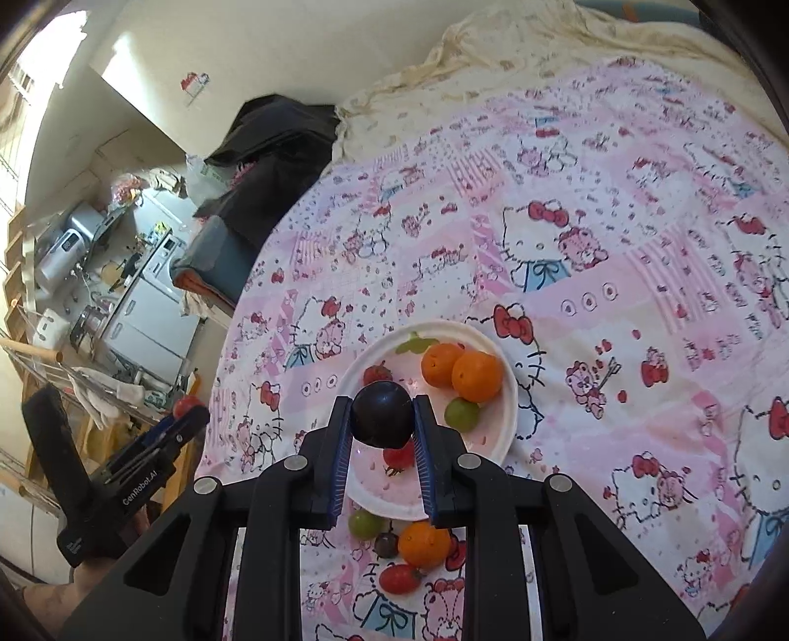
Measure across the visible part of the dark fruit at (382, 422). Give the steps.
Physical size ~ 2.6 cm
Edges: (382, 380), (382, 448)
Size in the image = 448 - 380 = 68 px
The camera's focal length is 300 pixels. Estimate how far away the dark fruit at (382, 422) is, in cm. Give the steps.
Distance from the camera = focal length * physical size / size in the image = 300 * 2.6 / 68 = 11.5 cm
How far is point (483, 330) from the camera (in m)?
0.286
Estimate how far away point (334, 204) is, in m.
0.641
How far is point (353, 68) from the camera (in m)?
1.070
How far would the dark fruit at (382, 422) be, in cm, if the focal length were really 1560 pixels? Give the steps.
Distance from the camera = focal length * physical size / size in the image = 1560 * 2.6 / 68 = 59.6 cm
